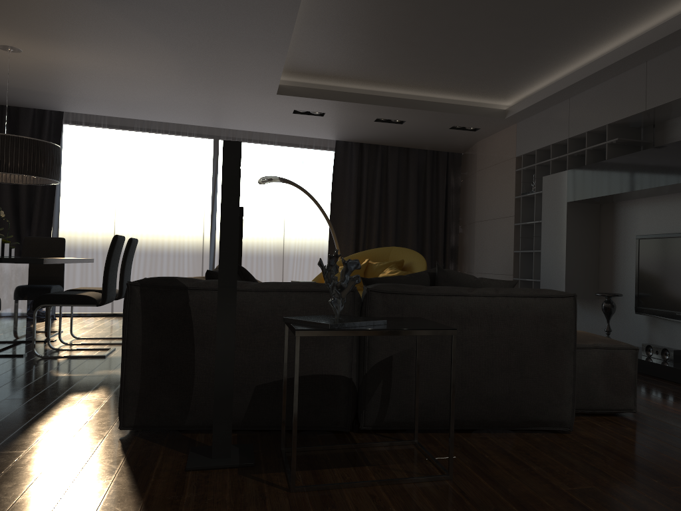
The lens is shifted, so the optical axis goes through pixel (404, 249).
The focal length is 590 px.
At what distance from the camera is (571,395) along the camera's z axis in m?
2.83

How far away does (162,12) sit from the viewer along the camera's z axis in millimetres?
4088

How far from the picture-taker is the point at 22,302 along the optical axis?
5.20 m

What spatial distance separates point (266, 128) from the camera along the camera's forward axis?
25.0 feet

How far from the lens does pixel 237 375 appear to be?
261cm

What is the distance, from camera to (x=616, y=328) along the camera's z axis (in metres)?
5.62

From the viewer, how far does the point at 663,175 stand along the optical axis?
4522mm

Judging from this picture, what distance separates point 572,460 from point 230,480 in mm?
1373

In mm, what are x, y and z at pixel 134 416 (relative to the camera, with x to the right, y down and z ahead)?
(-1205, 742, 2608)

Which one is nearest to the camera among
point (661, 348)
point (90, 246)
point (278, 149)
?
point (661, 348)

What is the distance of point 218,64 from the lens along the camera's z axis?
5151 mm

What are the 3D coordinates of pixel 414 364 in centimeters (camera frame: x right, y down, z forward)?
(4, 53, 271)

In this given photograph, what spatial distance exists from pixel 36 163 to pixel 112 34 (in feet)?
3.97

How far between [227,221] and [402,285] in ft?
3.01

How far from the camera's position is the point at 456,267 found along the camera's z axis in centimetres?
909

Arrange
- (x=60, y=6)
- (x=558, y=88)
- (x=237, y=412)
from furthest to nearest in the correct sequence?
(x=558, y=88), (x=60, y=6), (x=237, y=412)

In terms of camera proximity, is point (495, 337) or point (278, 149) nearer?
point (495, 337)

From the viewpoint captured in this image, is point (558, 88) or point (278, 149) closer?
point (558, 88)

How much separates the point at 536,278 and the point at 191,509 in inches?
199

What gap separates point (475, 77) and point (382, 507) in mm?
4785

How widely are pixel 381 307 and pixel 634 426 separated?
146 cm

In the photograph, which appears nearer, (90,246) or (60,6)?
(60,6)

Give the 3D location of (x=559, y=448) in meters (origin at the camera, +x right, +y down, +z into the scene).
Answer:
(0.69, 0.88, 2.60)
